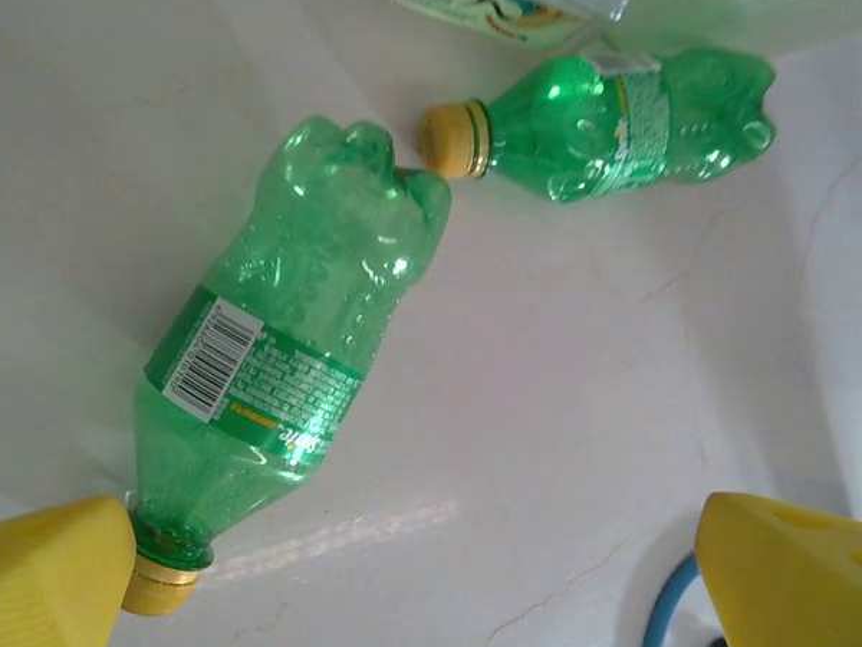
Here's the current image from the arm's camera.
Using the camera on the wrist, should the hand be nudged up or down to point right at the yellow cap at 158,588? Format: JSON
Answer: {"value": "down"}
What forward advance puts the fingertips level with the yellow cap at 158,588 (mm)? Format: JSON
Answer: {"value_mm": 43}
Work out how far left or right the green bottle at 260,365 is from the claw. Give it in mm. Format: JSON Use signs: + is left.
Answer: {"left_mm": 41}
Q: lateral offset of the yellow cap at 158,588 from the end effector's fingertips. Give it in mm. Format: JSON Use signs: + is left.
Answer: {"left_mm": 73}
How much more must the gripper move forward for its fingers to be level with the green bottle at 260,365 (mm)? Format: JSON
Answer: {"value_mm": 63}
